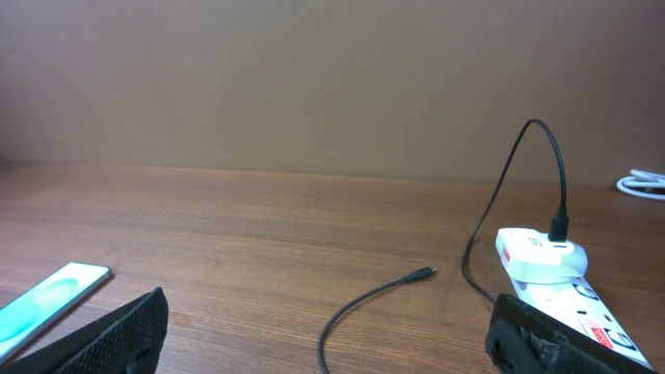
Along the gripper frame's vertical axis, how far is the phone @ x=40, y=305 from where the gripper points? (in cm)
19.1 down

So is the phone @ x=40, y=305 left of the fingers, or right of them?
left

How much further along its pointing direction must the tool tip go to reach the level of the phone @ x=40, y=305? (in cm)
19.5

